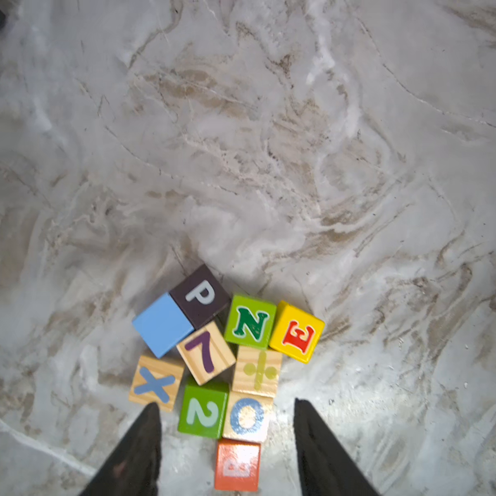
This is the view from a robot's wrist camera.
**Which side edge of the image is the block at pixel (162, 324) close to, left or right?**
Left.

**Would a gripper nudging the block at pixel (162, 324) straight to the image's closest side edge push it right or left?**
Left.

